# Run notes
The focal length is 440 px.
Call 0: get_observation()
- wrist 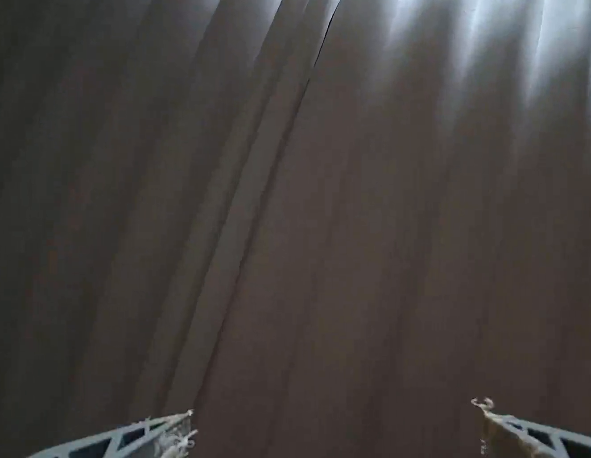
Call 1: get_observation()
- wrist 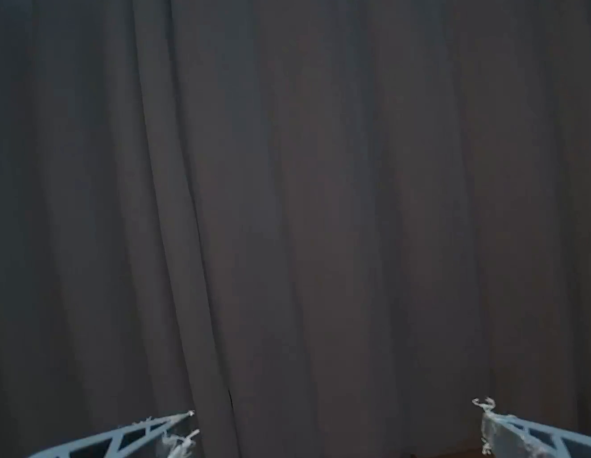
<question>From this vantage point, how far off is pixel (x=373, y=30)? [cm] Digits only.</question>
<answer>105.1</answer>
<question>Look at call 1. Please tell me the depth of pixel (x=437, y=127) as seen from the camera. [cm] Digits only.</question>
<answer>103.4</answer>
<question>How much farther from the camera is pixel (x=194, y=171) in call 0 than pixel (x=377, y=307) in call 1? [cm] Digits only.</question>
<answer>20.3</answer>
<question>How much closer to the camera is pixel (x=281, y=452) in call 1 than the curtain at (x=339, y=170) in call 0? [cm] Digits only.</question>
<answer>23.3</answer>
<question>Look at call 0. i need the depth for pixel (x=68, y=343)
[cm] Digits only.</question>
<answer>112.6</answer>
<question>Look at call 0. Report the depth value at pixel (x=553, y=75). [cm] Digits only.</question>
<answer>127.8</answer>
